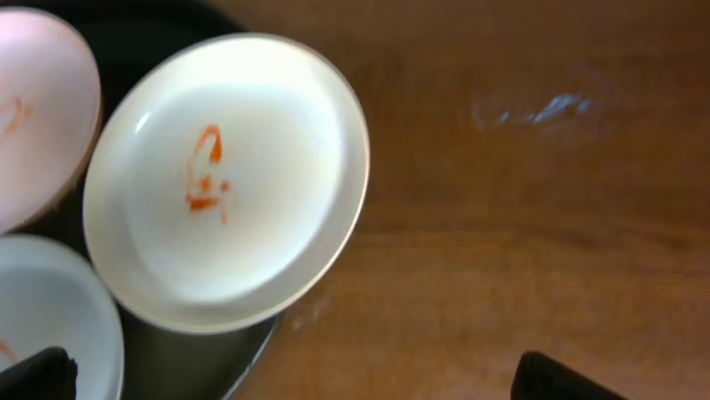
Along the tool axis, the round tray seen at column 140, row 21 sits beyond the tool tip by 323mm.
With the gripper as reference, the round tray sits to the left.
